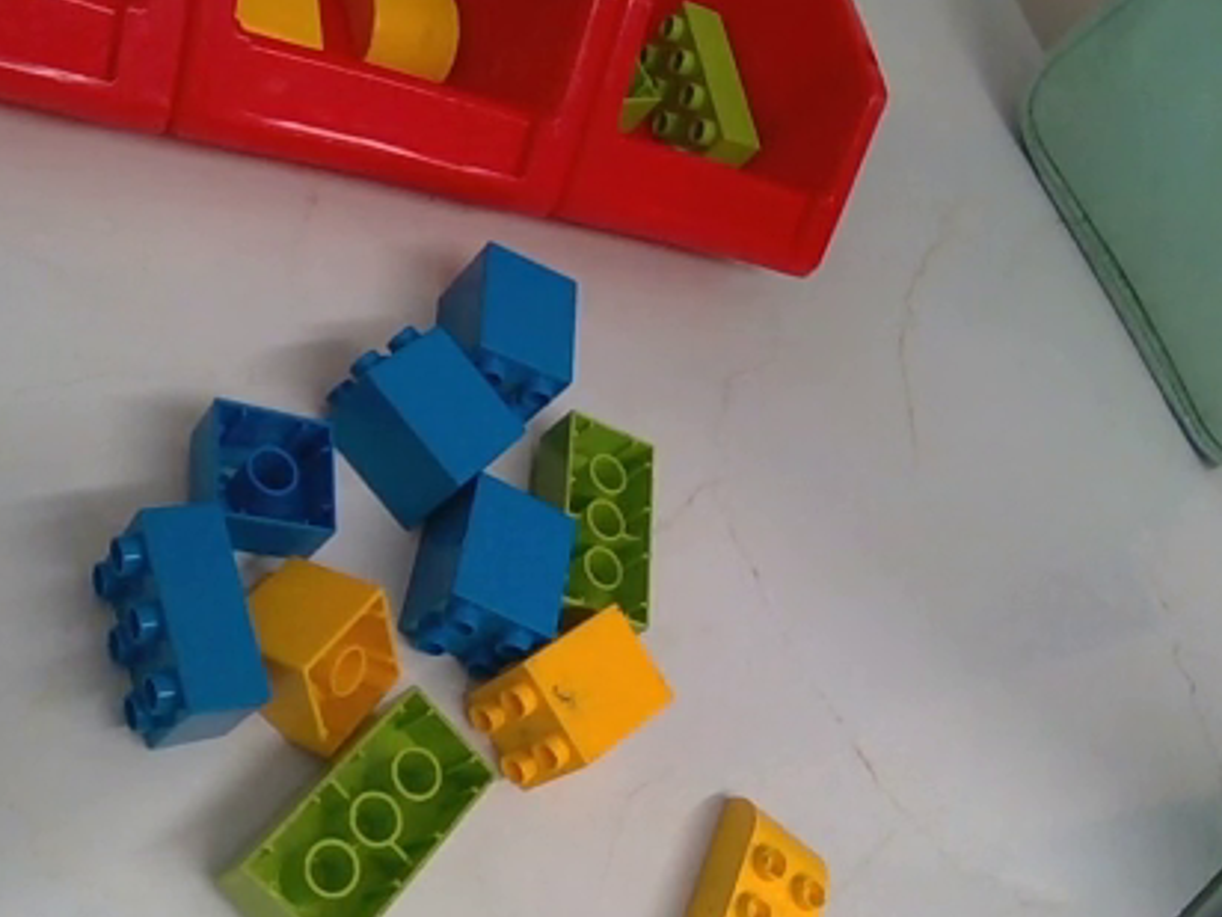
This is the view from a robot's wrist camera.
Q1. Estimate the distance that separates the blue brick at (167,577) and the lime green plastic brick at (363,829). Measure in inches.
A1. 3.0

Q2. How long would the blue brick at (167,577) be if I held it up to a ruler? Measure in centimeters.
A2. 5.3

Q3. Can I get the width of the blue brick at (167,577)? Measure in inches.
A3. 1.3

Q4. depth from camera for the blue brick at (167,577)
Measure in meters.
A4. 0.253

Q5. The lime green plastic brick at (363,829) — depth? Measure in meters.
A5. 0.283

